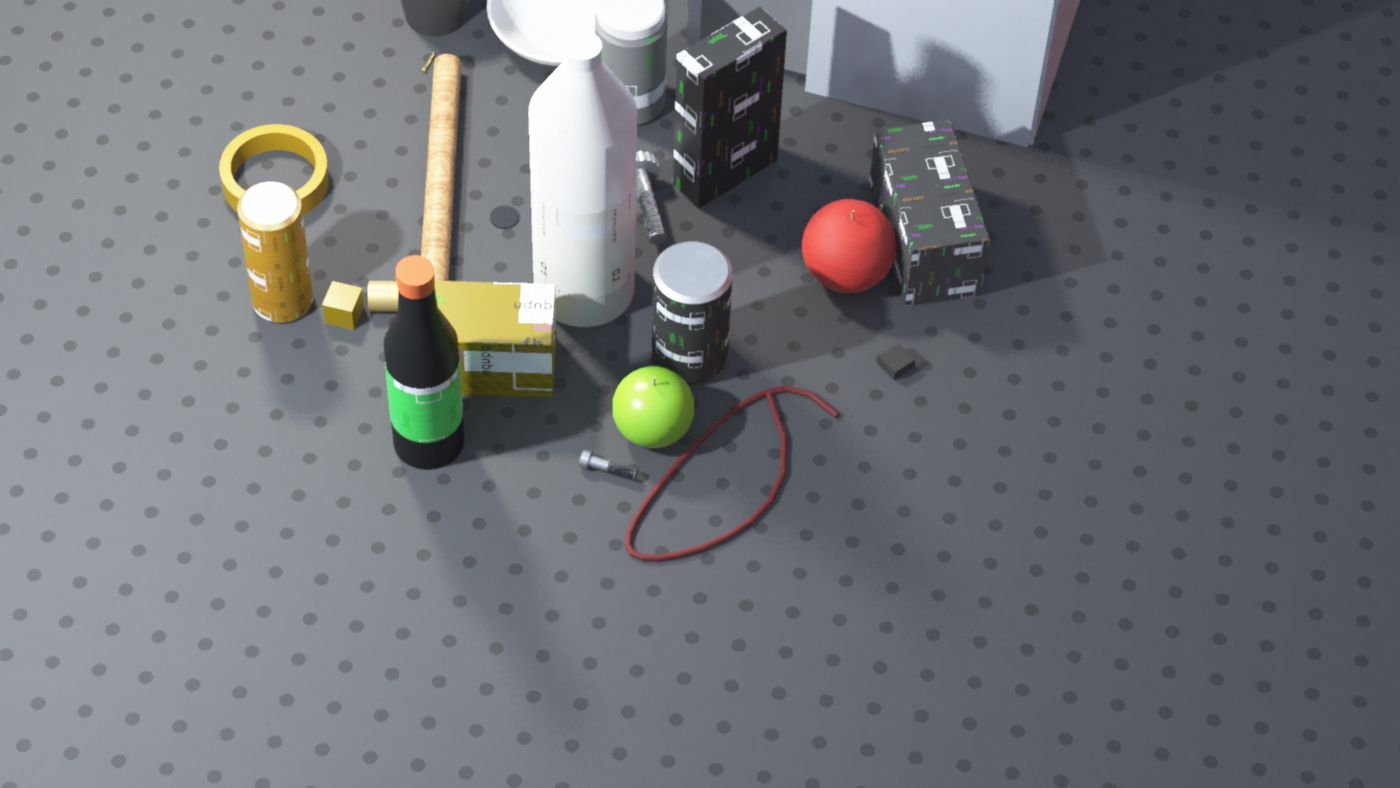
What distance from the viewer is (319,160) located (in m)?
2.637

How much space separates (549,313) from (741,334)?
0.185m

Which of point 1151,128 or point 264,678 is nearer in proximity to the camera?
point 264,678

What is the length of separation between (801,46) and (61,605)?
2.772 ft

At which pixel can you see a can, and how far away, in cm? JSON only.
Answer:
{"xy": [691, 311], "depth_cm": 244.3}

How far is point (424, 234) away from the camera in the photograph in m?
2.596

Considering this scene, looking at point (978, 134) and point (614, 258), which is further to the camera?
point (978, 134)

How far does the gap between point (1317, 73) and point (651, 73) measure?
632mm

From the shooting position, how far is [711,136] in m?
2.577

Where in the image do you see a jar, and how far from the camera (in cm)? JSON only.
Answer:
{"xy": [636, 49], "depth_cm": 261.4}

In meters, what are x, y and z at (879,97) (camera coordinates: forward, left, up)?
(2.709, -0.165, 0.272)

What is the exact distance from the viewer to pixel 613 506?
2.457m

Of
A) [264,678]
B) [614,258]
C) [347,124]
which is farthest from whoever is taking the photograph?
[347,124]

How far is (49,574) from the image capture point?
7.882 feet

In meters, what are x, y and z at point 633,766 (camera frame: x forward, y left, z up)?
(2.314, 0.052, -0.292)

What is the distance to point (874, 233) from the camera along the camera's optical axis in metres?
2.545

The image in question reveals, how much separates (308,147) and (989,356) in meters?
0.638

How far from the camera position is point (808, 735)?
2.334 meters

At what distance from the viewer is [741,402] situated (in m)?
2.516
